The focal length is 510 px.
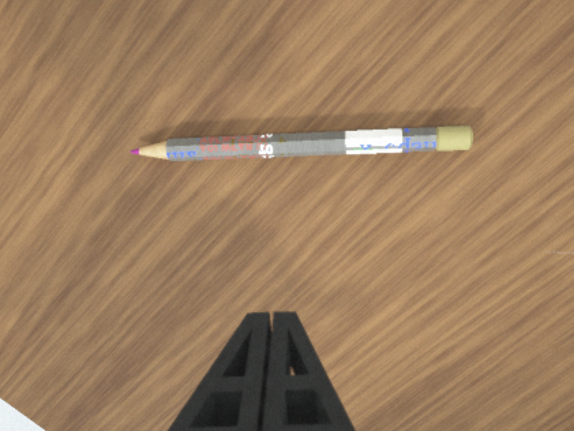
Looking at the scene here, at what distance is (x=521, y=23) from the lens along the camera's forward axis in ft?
0.540

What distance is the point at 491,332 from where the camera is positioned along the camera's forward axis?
0.203m

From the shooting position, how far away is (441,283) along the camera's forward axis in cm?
19.9

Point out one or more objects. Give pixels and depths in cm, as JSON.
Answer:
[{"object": "pencil", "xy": [312, 143], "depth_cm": 17.8}]

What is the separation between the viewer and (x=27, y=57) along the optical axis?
18.9 cm

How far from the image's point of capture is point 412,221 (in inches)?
7.55

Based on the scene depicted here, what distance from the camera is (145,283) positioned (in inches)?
8.46

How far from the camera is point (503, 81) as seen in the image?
171mm

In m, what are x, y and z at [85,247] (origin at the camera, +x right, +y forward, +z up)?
(-0.083, 0.213, -0.013)

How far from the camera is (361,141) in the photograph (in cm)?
17.6
